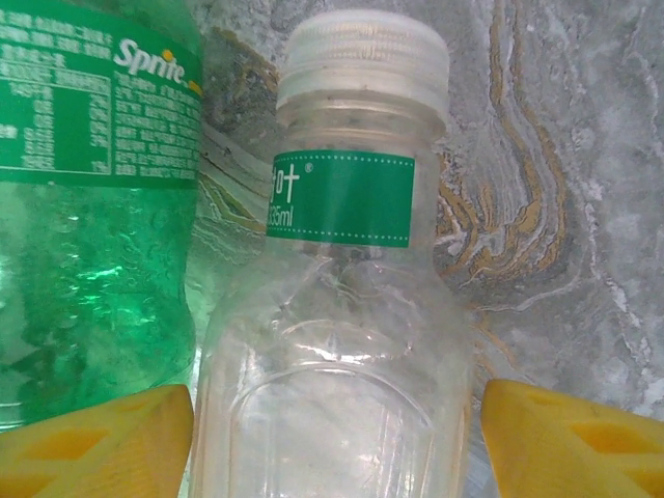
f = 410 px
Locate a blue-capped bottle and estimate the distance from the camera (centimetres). I don't see the blue-capped bottle anywhere in the frame.
Where in the image do you see a green bottle, and how far from the camera (in centimetres)? (93, 187), 8 centimeters
